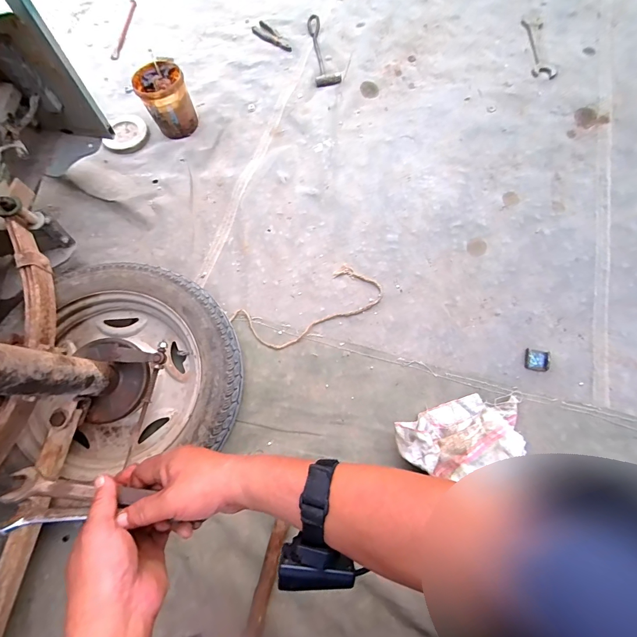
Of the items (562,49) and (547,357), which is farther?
(562,49)

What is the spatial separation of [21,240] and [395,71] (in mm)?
1008

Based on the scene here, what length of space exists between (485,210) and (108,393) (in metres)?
0.857

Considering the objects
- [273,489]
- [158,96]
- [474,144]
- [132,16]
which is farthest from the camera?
[132,16]

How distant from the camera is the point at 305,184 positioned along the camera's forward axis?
0.829 meters

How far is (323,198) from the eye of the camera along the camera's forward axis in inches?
31.81

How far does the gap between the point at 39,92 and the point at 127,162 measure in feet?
0.817

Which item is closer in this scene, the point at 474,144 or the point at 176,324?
the point at 176,324

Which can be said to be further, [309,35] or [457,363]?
[309,35]

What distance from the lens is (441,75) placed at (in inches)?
37.91

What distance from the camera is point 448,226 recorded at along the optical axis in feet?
2.528

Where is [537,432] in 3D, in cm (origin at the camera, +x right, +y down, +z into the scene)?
(39.3, 20.4, 60.3)

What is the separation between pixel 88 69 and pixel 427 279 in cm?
114.0

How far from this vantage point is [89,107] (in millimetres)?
697

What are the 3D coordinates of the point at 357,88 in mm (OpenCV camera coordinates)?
(109, -644, 943)

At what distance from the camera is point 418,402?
632mm

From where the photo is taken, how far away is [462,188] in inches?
31.89

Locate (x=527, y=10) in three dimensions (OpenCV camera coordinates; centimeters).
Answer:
(63.6, -93.5, 102.1)

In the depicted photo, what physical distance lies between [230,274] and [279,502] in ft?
1.769

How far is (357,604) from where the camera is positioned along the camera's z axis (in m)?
0.522

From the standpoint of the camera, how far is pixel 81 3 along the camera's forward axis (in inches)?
44.27

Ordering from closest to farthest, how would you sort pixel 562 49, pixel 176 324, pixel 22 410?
pixel 22 410 → pixel 176 324 → pixel 562 49

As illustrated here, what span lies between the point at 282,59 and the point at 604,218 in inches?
36.57
